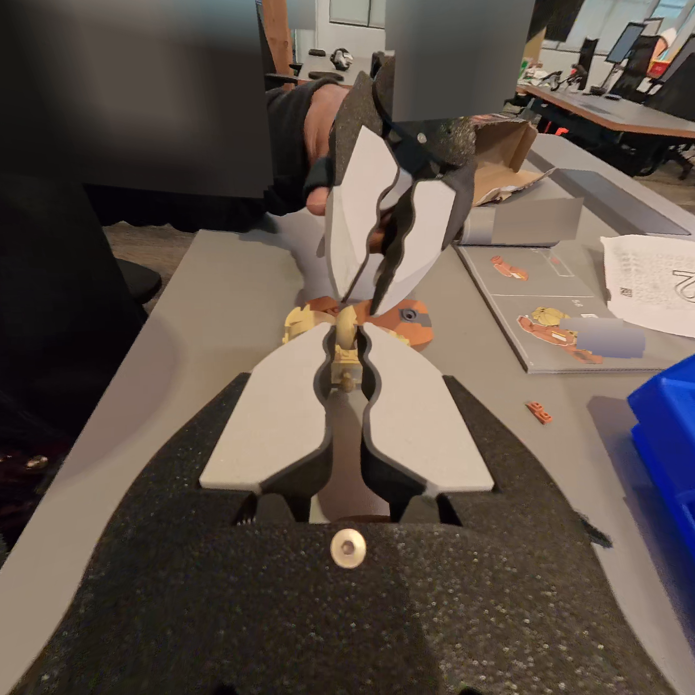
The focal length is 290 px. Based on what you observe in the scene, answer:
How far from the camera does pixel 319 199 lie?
0.17 metres

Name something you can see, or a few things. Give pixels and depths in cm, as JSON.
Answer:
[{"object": "bin", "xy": [669, 425], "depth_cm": 16.4}, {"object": "half-built model", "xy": [398, 327], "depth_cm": 20.8}]

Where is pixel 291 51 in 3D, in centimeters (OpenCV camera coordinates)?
(-44.0, -230.9, 227.8)

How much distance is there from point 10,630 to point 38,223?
0.755 ft

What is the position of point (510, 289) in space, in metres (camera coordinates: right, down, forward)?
(0.171, -0.060, 0.305)

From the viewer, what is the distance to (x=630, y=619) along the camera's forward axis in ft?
0.46

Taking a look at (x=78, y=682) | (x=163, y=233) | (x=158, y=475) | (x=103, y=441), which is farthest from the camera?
(x=163, y=233)

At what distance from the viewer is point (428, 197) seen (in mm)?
168

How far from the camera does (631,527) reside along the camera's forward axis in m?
0.17

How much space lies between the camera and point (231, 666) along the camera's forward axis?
1.50 inches

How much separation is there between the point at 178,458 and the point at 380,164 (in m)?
0.16

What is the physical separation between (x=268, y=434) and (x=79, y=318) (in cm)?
25.0

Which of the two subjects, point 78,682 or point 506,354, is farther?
point 506,354

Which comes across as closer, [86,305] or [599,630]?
[599,630]

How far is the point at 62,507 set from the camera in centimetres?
15.2

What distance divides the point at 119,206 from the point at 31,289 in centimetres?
15.3

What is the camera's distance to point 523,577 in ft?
0.15

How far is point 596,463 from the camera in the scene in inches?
7.55
